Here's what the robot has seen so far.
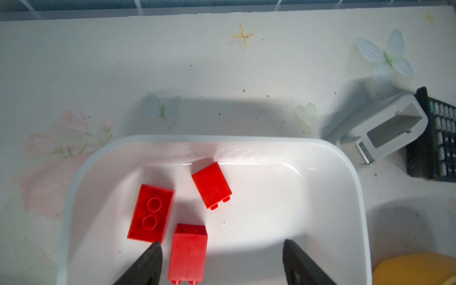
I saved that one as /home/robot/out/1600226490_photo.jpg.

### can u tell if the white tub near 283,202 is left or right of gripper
Right

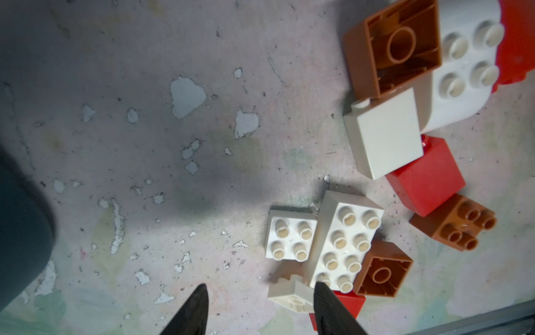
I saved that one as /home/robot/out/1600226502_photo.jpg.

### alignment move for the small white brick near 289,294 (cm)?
2.1 cm to the right and 3.6 cm down

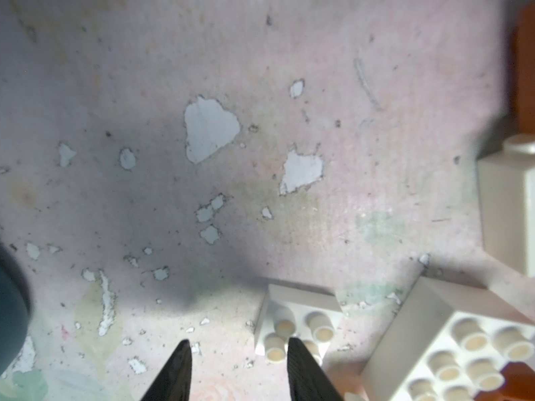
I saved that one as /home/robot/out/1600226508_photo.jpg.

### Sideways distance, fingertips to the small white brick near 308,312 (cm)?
3.0 cm to the right

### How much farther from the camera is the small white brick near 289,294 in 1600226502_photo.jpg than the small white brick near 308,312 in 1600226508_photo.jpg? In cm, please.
3.6 cm

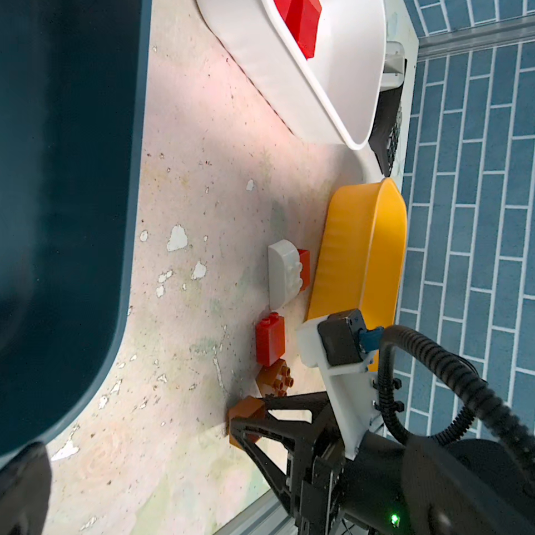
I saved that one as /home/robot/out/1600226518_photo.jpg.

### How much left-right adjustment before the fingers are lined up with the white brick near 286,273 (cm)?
6.4 cm to the right

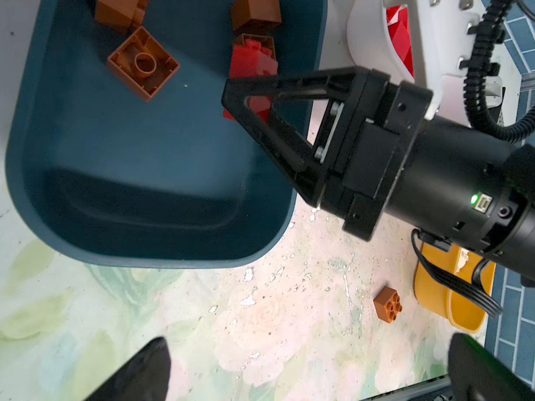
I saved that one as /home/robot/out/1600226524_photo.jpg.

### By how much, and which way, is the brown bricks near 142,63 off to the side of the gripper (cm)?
11.3 cm to the left

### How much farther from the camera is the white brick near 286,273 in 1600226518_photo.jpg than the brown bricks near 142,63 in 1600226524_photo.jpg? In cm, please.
17.1 cm

